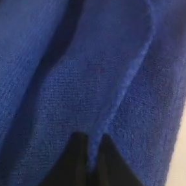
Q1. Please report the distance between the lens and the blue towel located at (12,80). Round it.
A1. Approx. 5 inches

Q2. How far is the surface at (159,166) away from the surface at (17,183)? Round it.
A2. Approx. 2 inches

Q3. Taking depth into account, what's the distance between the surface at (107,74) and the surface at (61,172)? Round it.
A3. Approx. 2 inches

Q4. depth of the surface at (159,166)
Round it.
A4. Approx. 5 inches

